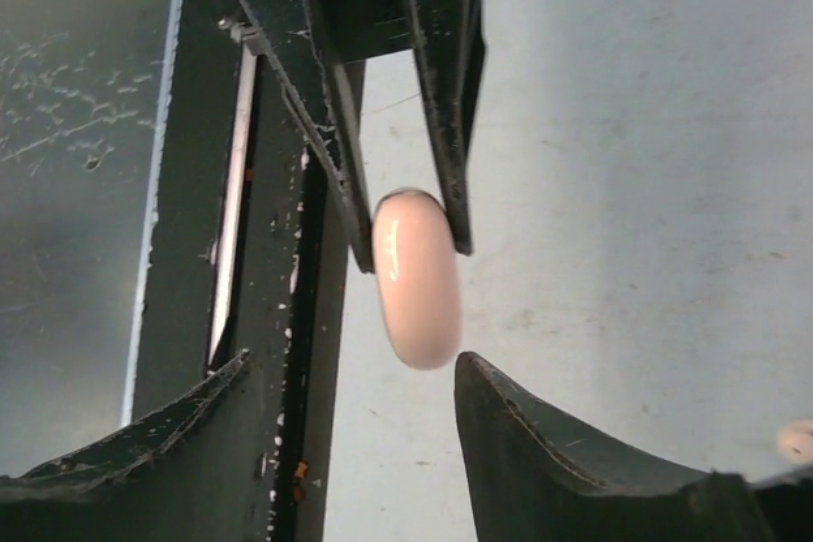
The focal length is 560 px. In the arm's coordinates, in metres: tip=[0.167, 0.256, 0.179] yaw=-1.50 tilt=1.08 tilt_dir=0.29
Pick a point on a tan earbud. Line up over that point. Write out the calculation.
Tan earbud: pixel (798, 437)
Going straight down, the gripper lands at: (476, 375)
Gap right in the image ~ 0.140 m
Gap up in the image ~ -0.029 m
Image right, in the arm's axes = (cos(yaw), sin(yaw)) = (cos(-1.50), sin(-1.50)) = (0.071, -0.997)
Image up, in the arm's axes = (-sin(yaw), cos(yaw)) = (0.997, 0.071)
Move = gap right * image right + gap up * image up = 0.140 * (0.071, -0.997) + (-0.029) * (0.997, 0.071) = (-0.019, -0.142) m
New position = tip + move = (0.167, 0.256) + (-0.019, -0.142) = (0.148, 0.114) m
Length of the move = sqrt((-0.019)**2 + (-0.142)**2) = 0.143 m
Lined up before the move (within 0.02 m)? 0.143 >= 0.02, so no
